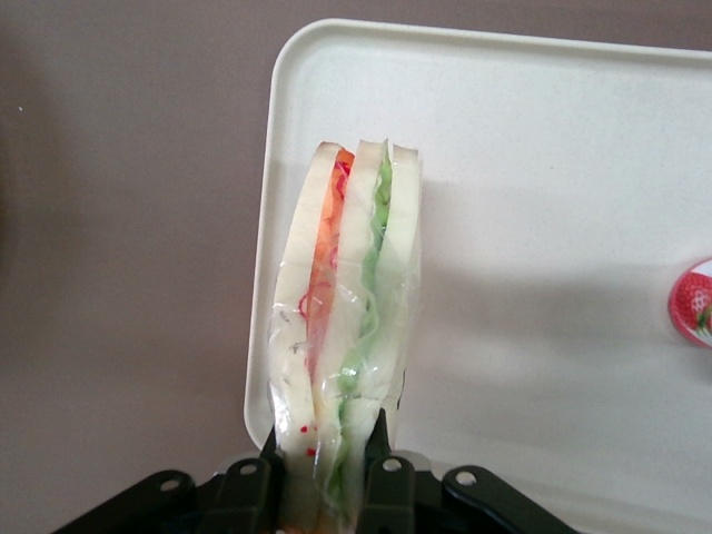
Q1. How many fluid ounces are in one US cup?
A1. 8 fluid ounces

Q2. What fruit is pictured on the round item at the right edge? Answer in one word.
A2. Strawberry

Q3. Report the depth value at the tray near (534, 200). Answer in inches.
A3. 9.2 inches

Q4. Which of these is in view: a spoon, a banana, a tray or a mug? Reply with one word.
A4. Tray

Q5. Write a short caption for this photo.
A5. A black gripper holds a wrapped sandwich over the edge of a white tray.

